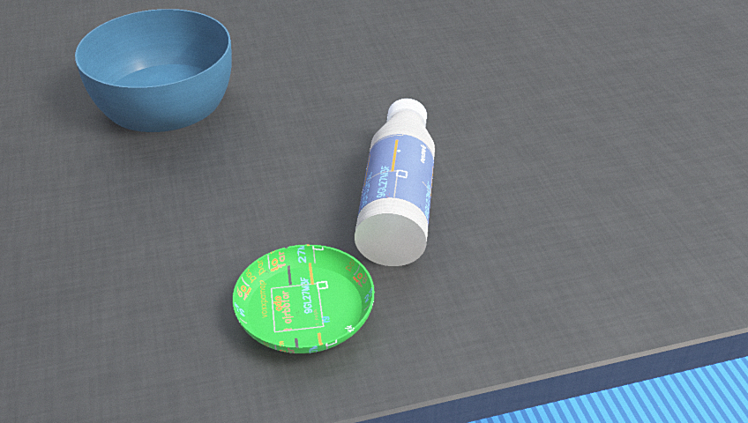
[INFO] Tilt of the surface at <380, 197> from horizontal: 20°
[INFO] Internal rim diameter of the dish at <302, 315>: 8.6 centimeters
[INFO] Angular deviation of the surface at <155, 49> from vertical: 20°
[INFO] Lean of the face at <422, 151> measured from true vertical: 49°
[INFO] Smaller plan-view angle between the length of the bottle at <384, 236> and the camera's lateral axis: 84°
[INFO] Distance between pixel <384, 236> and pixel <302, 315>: 7.4 centimeters
